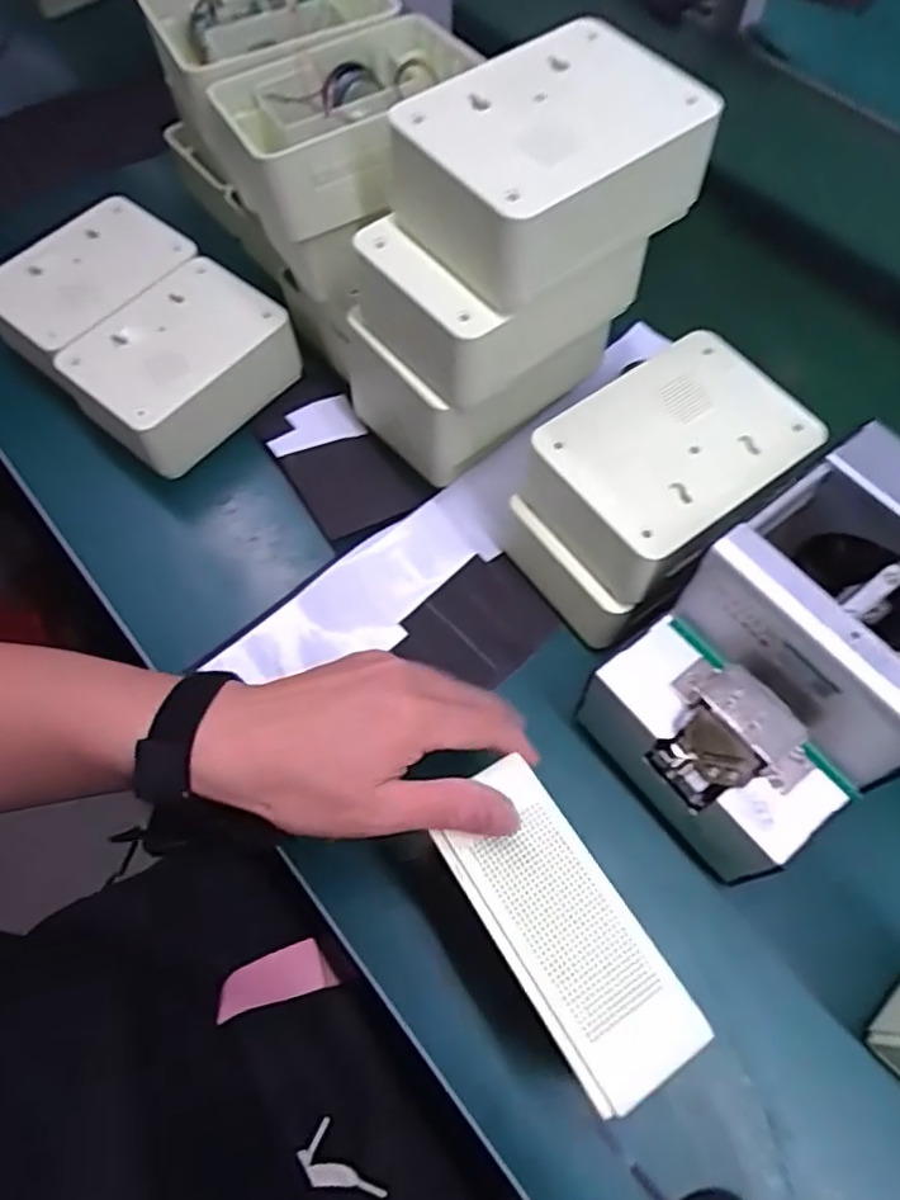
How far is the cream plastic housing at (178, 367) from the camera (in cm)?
54.9
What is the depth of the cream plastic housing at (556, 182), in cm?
38.7
